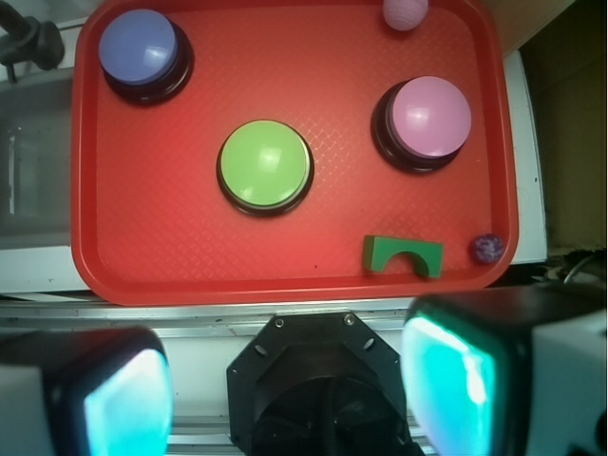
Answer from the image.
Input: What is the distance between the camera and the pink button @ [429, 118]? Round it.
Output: ~26 centimeters
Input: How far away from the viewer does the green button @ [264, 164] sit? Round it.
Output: ~26 centimeters
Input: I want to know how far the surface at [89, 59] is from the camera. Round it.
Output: ~29 centimeters
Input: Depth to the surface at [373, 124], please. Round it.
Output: ~29 centimeters
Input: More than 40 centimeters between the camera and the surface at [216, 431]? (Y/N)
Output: N
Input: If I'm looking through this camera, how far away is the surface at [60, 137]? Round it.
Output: ~30 centimeters
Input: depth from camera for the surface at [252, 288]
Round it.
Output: ~28 centimeters
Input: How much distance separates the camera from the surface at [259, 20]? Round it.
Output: ~31 centimeters
